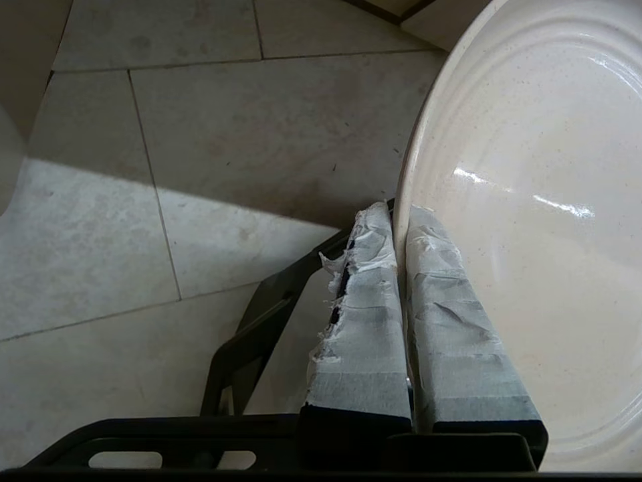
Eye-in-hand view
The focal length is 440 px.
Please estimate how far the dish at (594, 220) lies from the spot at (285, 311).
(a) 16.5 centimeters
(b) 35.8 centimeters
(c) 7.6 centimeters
(b) 35.8 centimeters
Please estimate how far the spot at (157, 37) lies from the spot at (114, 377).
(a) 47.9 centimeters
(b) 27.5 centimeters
(a) 47.9 centimeters
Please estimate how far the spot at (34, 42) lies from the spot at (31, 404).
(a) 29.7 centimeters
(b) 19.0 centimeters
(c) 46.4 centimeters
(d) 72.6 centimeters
(c) 46.4 centimeters
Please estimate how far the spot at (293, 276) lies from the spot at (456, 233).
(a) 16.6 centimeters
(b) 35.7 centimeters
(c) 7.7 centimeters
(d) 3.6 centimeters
(b) 35.7 centimeters
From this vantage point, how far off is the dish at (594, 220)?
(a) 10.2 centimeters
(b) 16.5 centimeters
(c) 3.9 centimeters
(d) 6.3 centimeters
(b) 16.5 centimeters
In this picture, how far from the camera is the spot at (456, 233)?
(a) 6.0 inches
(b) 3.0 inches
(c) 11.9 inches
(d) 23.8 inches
(a) 6.0 inches
